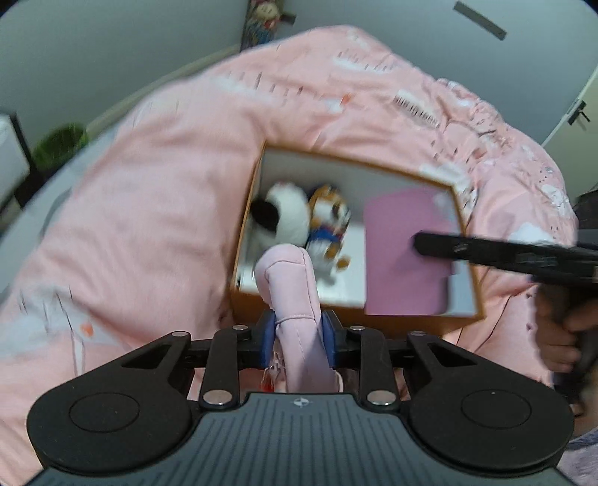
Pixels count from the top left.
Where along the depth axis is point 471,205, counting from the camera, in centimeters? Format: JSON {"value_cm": 52.8}
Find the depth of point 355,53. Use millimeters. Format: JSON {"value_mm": 876}
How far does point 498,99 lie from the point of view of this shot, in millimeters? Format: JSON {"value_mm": 1480}
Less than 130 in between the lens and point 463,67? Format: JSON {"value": true}
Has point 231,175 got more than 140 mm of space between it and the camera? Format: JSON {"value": true}
